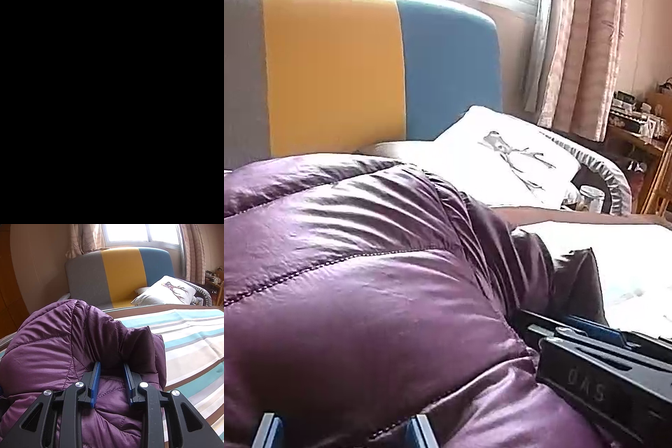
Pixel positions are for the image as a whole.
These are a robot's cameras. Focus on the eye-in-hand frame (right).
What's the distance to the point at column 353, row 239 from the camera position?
Around 16.8 centimetres.

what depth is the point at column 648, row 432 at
The camera is 10.9 centimetres from the point at column 648, row 432.

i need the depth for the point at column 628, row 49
185.5 centimetres.

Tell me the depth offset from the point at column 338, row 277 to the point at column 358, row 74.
It's 92.9 centimetres deeper.

